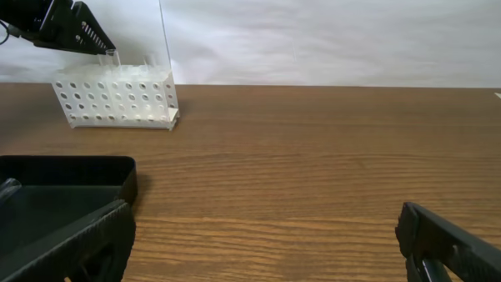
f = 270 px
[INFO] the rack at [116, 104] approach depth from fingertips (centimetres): 32
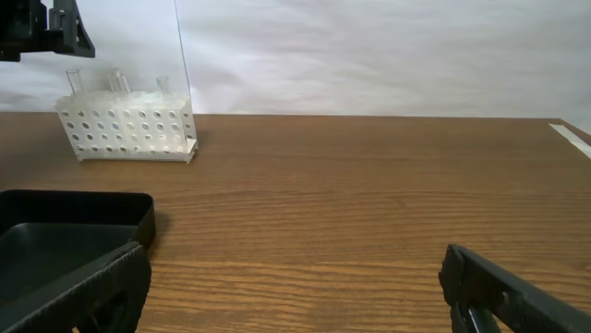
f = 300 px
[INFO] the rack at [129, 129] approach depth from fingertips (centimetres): 32
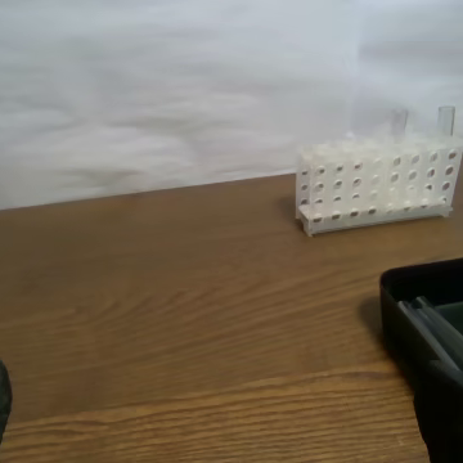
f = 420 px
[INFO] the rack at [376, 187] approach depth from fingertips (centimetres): 37
